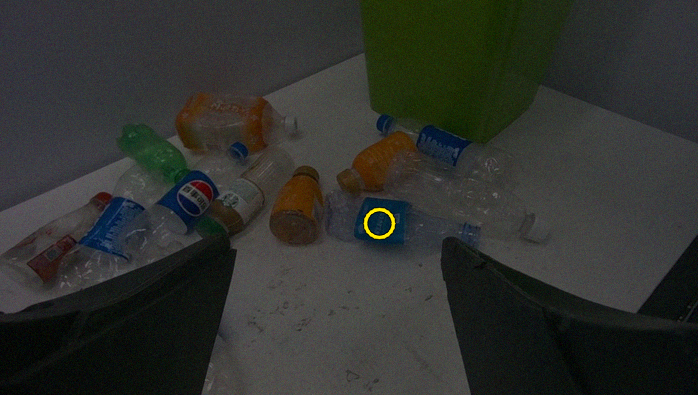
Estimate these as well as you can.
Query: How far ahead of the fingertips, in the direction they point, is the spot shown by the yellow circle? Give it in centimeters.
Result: 18.1
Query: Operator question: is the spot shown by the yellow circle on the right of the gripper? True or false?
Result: True.
